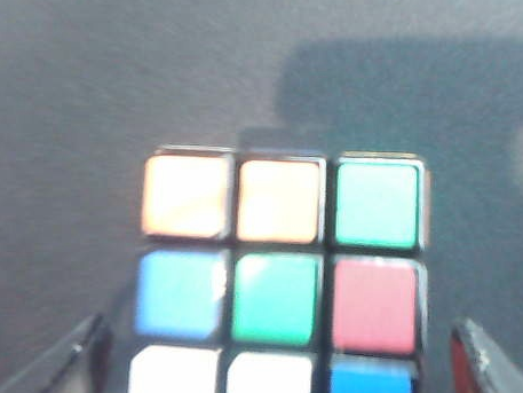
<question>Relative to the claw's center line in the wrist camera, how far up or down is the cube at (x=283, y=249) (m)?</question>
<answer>0.009 up</answer>
